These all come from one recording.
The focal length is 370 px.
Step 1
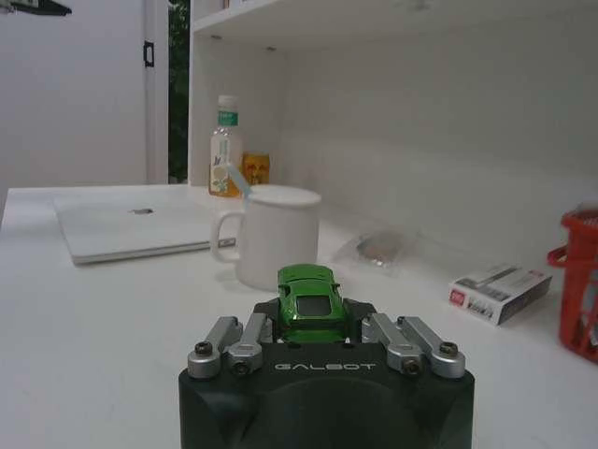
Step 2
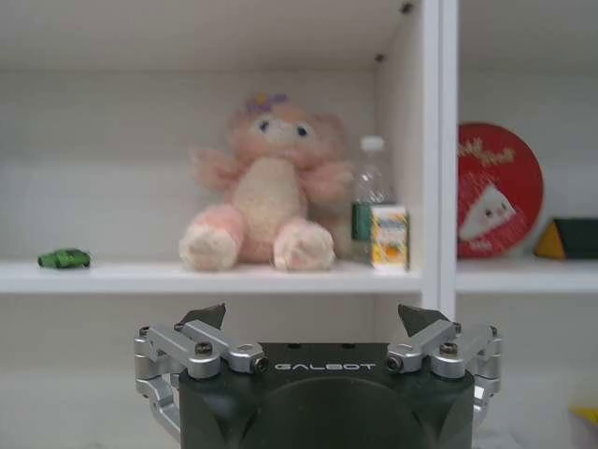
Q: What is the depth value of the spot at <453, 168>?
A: 41.0 cm.
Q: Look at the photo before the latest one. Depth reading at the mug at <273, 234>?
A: 36.5 cm.
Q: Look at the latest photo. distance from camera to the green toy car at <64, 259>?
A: 45.7 cm.
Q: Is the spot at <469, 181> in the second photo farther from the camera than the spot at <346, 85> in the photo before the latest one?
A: No.
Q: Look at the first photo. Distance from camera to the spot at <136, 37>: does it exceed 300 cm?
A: No.
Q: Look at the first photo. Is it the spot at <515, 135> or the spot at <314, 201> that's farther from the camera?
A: The spot at <515, 135>.
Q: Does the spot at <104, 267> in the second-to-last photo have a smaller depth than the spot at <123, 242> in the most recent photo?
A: Yes.
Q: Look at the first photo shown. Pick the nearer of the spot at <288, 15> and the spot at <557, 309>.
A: The spot at <557, 309>.
